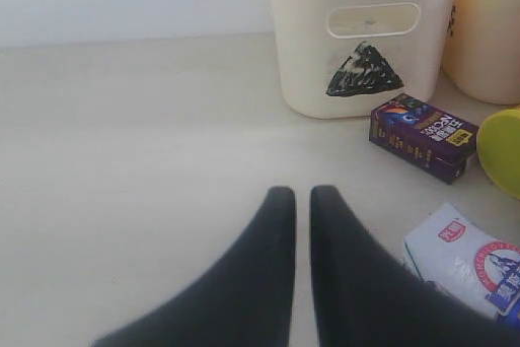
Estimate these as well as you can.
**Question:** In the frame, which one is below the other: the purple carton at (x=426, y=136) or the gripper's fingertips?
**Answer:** the gripper's fingertips

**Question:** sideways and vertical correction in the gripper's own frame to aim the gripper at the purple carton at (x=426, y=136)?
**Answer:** 96 millimeters right and 91 millimeters down

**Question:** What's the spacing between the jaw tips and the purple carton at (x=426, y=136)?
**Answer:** 297 millimeters

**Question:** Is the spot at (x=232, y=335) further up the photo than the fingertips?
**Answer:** no

